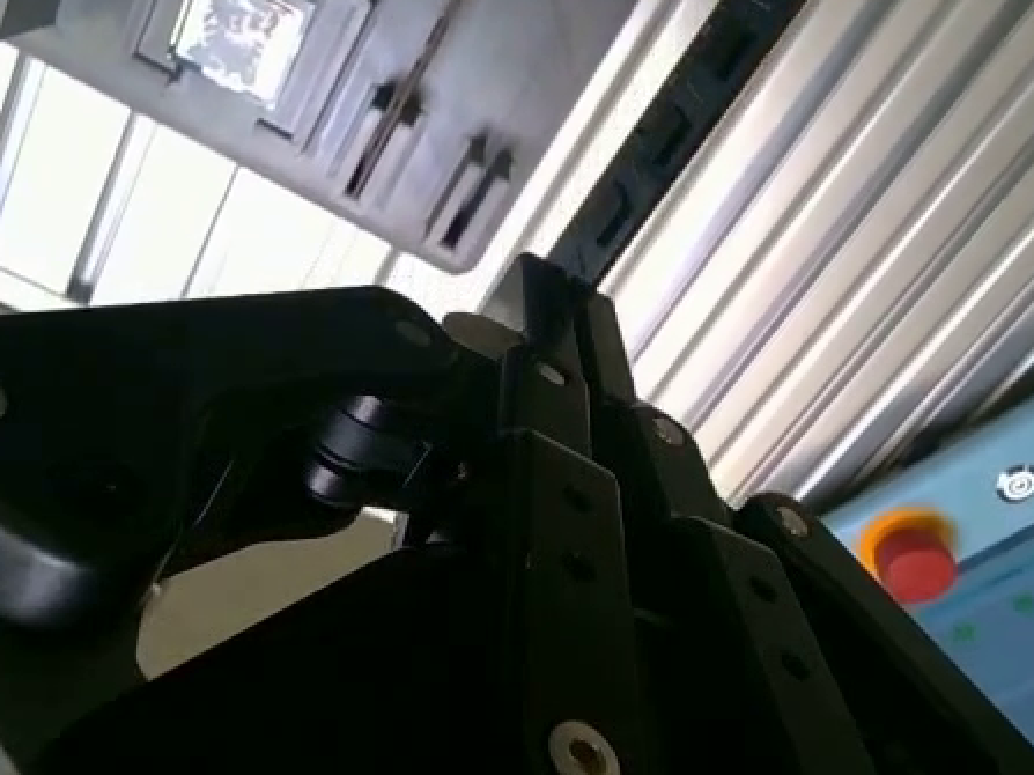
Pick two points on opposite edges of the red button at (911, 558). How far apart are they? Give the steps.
Physical span: about 3.0 cm
Edge pixels: (895, 527), (932, 600)
Span in pixels = sqrt((932 - 895)^2 + (600 - 527)^2) = 82 px
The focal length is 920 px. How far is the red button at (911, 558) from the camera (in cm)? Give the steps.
Distance from the camera = focal length * physical span / span in pixels = 920 * 3.0 / 82 = 33.7 cm
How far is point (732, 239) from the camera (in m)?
0.338
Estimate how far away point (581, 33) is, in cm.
29.7
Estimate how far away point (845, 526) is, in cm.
36.1
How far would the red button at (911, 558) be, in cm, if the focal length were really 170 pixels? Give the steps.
Distance from the camera = focal length * physical span / span in pixels = 170 * 3.0 / 82 = 6.2 cm
